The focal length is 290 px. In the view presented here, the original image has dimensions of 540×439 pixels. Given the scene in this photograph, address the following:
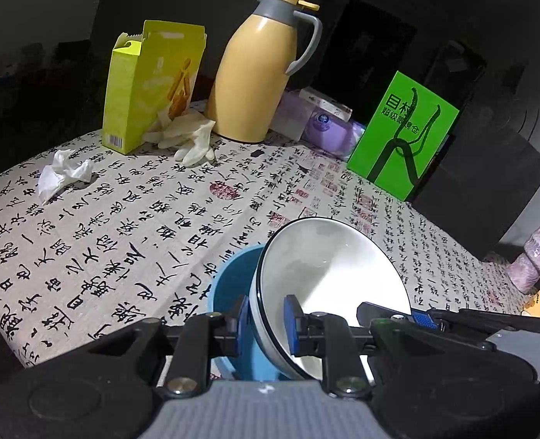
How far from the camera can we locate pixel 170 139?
43.8 centimetres

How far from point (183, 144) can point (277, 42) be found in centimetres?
25.3

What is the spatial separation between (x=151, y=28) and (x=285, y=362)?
0.40 meters

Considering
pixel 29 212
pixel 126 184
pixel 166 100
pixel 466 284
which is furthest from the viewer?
pixel 466 284

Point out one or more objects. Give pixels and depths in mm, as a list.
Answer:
- blue bowl (234,282): 216 mm

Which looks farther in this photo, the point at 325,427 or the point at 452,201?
the point at 452,201

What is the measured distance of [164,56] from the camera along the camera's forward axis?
1.188ft

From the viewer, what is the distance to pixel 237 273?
220 millimetres

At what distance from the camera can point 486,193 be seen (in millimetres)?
566

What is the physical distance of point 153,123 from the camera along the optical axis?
1.407 feet

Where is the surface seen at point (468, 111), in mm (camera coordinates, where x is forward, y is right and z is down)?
(541, 477, -266)

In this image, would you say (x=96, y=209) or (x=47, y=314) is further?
(x=96, y=209)

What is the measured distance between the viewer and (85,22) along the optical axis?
169.5 cm

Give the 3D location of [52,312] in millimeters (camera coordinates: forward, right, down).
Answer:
(184, -184, 77)

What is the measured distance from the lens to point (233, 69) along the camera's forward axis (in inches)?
19.32

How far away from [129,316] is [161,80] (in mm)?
348

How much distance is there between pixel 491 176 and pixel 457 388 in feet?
2.36

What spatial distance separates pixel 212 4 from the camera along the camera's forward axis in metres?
2.32
